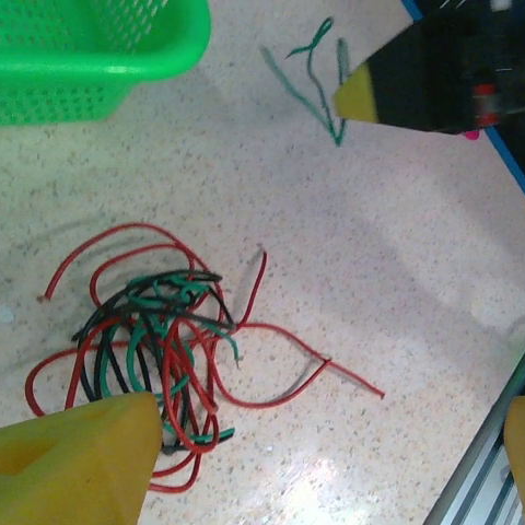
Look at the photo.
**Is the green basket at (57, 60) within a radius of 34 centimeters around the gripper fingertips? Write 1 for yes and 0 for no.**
1

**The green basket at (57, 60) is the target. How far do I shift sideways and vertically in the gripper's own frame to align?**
left by 12.6 centimeters, then up by 6.7 centimeters

